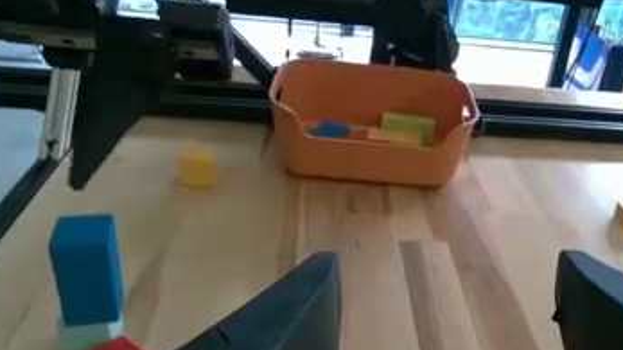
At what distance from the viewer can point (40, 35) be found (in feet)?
1.049

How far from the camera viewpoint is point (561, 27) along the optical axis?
2590 millimetres

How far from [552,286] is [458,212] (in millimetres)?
120

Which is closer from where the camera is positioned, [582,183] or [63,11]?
[63,11]

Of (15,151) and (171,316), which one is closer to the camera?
(171,316)

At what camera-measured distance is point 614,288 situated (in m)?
0.081

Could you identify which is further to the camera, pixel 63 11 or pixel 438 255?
pixel 438 255

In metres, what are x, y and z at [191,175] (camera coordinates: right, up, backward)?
(-0.109, 0.000, -0.566)

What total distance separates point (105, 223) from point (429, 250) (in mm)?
263

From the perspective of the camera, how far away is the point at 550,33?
3.361m

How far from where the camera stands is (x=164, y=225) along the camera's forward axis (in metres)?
0.517

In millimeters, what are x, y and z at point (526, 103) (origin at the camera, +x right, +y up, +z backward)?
(295, 98, -764)

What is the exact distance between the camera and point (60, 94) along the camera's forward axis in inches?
24.41

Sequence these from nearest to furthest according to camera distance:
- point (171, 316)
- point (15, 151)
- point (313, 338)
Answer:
point (313, 338) → point (171, 316) → point (15, 151)

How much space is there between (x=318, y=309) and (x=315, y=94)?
590 mm

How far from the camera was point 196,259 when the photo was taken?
1.574 ft

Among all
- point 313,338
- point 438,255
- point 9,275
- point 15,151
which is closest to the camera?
point 313,338

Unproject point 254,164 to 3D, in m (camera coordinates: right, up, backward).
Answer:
(-0.056, 0.011, -0.616)

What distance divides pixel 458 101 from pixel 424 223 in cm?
17.4

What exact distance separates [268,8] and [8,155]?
528 millimetres

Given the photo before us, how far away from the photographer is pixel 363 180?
0.583 metres

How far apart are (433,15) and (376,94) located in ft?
0.358

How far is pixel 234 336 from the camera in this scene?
0.074m
